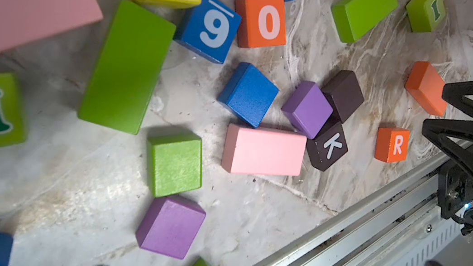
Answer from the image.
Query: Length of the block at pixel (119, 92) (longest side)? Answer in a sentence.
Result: It comes to about 59mm.
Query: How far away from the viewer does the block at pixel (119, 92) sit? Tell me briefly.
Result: 156mm from the camera.
